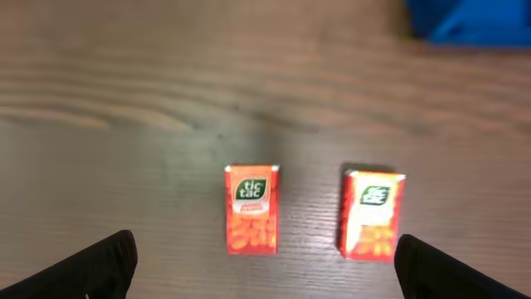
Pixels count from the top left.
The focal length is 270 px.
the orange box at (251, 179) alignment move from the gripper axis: 1.1 centimetres left, then 2.8 centimetres down
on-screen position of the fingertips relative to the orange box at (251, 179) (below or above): Below
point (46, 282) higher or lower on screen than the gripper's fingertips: Lower
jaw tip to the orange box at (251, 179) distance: 9.3 centimetres
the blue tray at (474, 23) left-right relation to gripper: Right
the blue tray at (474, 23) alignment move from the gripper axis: 12.3 centimetres right, then 7.1 centimetres up
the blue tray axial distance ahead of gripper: 11.8 centimetres
